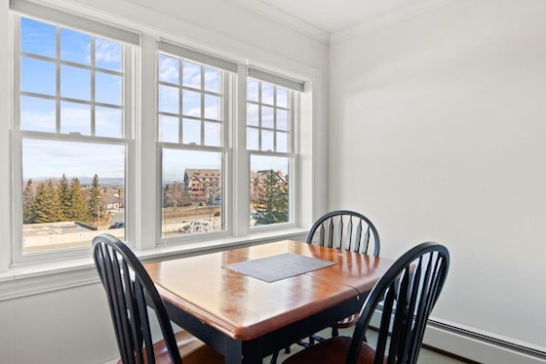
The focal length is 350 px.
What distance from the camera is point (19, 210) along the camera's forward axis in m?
1.79

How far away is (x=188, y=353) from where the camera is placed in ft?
4.90

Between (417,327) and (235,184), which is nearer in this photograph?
(417,327)

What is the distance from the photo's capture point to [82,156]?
6.74 ft

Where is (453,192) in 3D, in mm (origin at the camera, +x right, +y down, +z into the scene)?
(1334, 81, 2602)

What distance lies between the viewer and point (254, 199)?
3.04 meters

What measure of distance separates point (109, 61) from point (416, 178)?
2.36 meters

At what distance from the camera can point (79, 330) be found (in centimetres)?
188

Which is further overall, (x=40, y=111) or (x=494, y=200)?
(x=494, y=200)

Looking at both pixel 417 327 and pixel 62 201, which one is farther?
pixel 62 201

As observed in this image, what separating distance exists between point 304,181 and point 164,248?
1.54 meters

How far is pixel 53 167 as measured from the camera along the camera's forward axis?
6.38ft

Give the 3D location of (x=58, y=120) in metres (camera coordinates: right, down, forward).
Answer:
(-1.21, -0.34, 1.96)

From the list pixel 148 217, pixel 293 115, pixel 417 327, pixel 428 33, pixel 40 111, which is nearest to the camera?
pixel 417 327

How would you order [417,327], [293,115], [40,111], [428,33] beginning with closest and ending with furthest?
[417,327] → [40,111] → [428,33] → [293,115]

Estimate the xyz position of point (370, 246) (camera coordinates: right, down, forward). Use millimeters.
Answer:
(854, 563, 3055)

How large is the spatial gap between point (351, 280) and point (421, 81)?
1.94 meters

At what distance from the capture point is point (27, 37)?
1870mm

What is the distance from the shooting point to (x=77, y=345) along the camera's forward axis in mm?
1866

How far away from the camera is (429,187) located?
2732 mm

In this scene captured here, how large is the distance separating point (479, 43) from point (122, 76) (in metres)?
2.44

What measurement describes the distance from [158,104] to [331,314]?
5.81 ft

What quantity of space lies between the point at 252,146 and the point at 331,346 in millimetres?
1827
